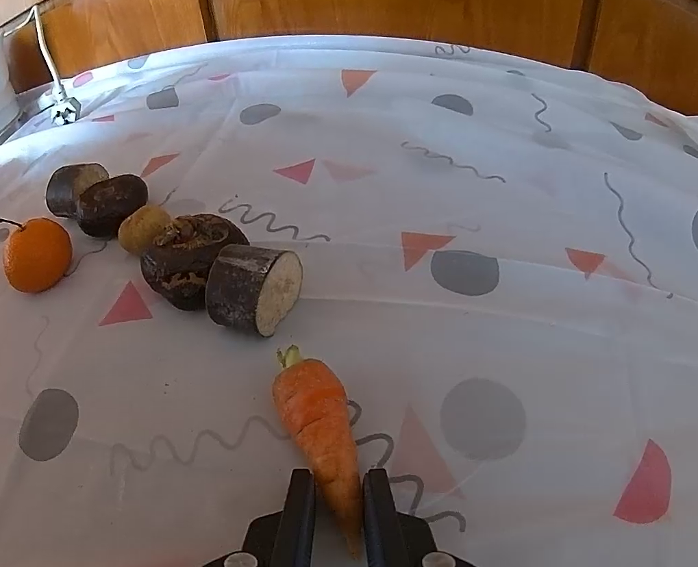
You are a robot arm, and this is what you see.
what is distance of the spot at pixel (x=385, y=335) to the camera -> 15.6 cm
If I'm looking through this camera, how far away is the carrot @ (x=320, y=419)? -> 11.8 cm
How far would I have to move to get from the carrot @ (x=320, y=419) to the spot at pixel (x=620, y=407) in a straight line? -> 11.3 cm
What distance is the spot at pixel (x=178, y=389) from the camera at? -> 14.0 cm
The spot at pixel (x=214, y=524) is how far from the camera? -> 10.5 cm
